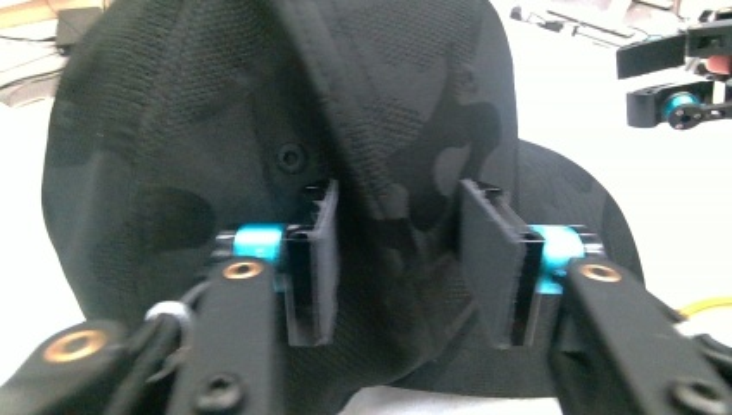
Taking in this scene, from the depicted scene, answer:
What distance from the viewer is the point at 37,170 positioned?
201 millimetres

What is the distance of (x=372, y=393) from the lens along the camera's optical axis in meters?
0.142

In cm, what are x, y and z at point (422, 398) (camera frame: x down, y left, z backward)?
(7.3, -2.1, -14.3)

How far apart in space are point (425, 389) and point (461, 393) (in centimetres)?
1.4

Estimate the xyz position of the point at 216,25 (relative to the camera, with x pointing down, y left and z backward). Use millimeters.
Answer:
(-45, 37, -91)

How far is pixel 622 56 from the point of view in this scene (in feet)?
0.858

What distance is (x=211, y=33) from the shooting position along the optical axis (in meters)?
0.091

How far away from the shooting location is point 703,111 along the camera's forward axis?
20.8 cm

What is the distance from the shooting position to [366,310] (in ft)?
0.368

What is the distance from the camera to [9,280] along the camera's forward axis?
0.154 m

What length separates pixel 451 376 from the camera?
14.5 centimetres

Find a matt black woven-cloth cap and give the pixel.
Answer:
[214,130]

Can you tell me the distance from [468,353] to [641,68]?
24.4 centimetres
